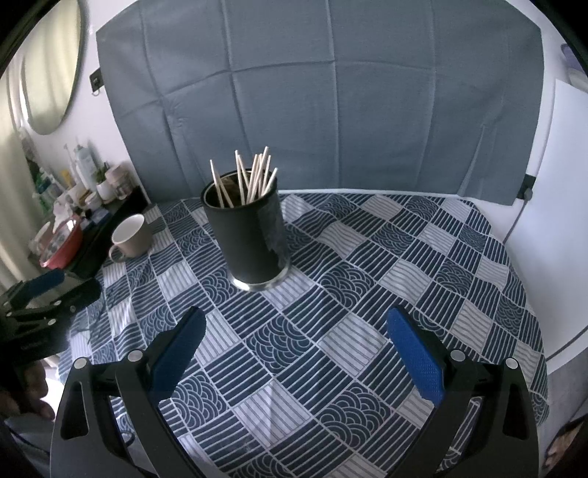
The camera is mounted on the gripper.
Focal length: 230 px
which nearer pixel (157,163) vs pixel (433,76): pixel (433,76)
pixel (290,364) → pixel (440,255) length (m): 0.34
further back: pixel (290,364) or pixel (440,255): pixel (440,255)
